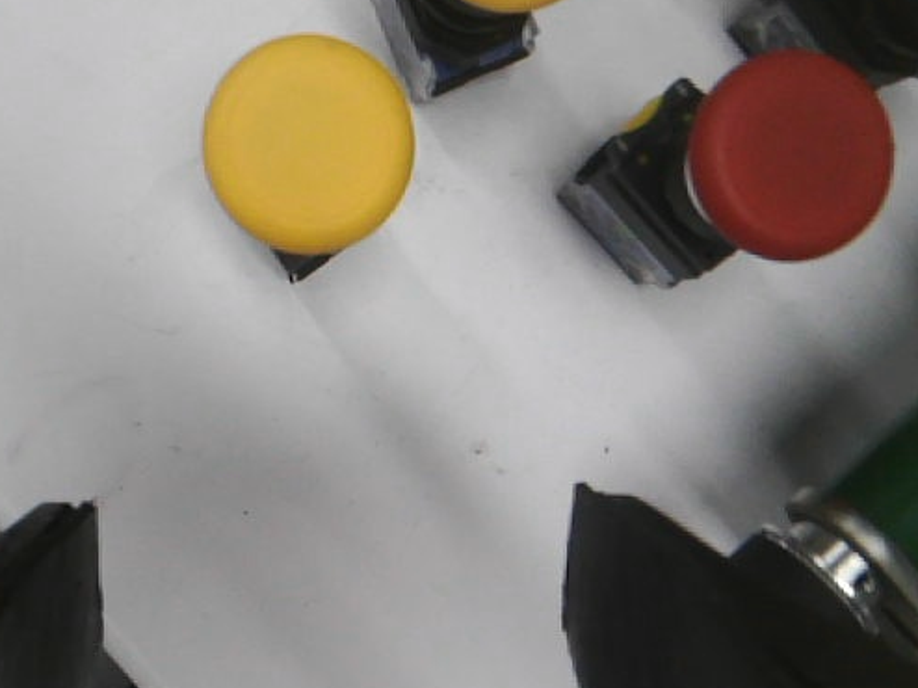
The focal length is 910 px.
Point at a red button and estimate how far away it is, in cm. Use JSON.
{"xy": [790, 138], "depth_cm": 17.0}
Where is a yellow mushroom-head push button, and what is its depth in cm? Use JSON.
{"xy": [448, 26], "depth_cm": 20.0}
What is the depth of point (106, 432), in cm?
23.7
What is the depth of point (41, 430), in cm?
23.6
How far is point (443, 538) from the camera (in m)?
0.244
